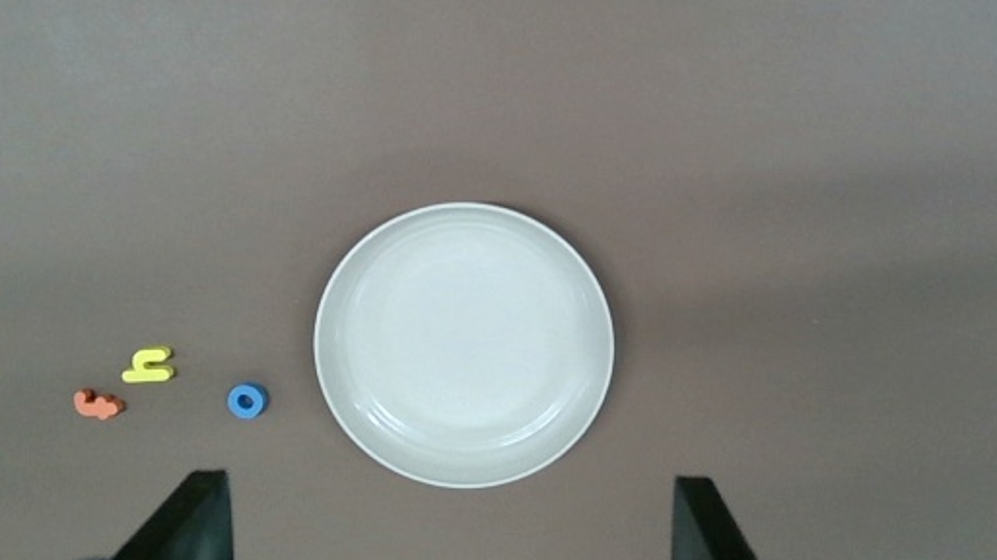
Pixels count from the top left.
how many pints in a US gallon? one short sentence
There are 8 pints in a US gallon.
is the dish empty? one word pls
Yes
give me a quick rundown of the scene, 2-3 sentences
A round, pale plate with nothing on it sits near the middle of a plain grey-brown surface. To its left are three small colourful pieces: a yellow one shaped like a letter, an orange one and a blue ring. Two dark gripper fingers show at the bottom edge.
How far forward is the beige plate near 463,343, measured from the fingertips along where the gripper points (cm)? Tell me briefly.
Approximately 35.0 cm.
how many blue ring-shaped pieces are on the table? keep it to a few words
Just one
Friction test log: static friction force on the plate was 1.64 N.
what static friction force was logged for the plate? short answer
1.64 N
